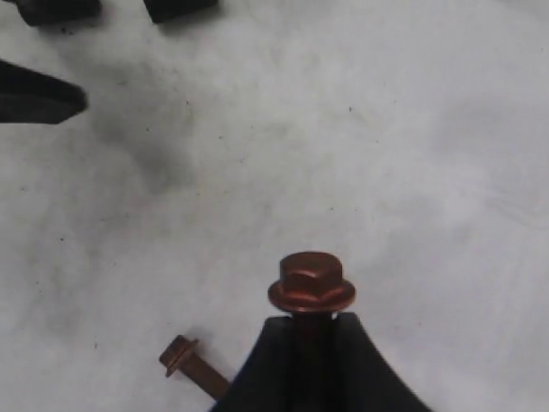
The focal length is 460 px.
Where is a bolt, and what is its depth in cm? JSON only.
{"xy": [180, 357], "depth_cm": 21.1}
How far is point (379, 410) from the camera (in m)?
0.074
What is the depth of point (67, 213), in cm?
22.1
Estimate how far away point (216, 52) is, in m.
0.227
